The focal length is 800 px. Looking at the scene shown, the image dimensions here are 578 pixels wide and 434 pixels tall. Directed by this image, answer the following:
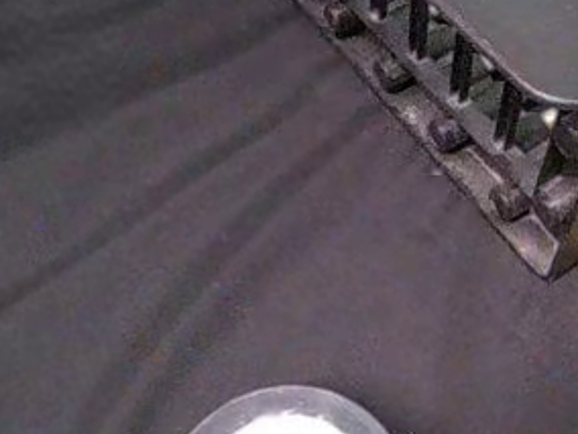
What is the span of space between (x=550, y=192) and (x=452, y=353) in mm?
53

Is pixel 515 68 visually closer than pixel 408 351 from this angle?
Yes

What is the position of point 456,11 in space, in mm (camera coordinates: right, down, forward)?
(38, -46, 179)

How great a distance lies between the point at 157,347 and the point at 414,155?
103 millimetres

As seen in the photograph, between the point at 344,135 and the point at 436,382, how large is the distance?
0.308ft

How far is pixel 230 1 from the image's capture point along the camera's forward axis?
0.317 meters

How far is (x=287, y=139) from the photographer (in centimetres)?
27.6

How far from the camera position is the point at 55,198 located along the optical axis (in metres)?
0.272

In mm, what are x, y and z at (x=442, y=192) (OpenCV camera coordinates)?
(50, -8, 257)

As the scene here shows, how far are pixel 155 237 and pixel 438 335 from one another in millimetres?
94

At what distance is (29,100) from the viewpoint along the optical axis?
0.297 meters

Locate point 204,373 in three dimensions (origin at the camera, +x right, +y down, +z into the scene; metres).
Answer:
(-0.024, 0.045, 0.231)

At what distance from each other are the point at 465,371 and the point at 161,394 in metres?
0.085

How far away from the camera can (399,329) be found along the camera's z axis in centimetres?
23.1

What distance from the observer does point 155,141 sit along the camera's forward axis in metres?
0.281

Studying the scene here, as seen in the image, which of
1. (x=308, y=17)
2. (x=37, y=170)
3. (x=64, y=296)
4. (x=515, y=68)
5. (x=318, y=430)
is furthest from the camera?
(x=308, y=17)

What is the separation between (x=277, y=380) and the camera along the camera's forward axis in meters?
0.227

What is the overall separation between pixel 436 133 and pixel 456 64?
0.024 m

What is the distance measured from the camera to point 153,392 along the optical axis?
0.229m

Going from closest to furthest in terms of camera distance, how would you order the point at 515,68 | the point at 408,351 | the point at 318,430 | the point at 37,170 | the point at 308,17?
the point at 515,68 → the point at 318,430 → the point at 408,351 → the point at 37,170 → the point at 308,17

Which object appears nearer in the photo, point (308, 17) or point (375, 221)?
point (375, 221)

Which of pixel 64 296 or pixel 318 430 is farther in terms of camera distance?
pixel 64 296

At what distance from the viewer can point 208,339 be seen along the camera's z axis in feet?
0.777
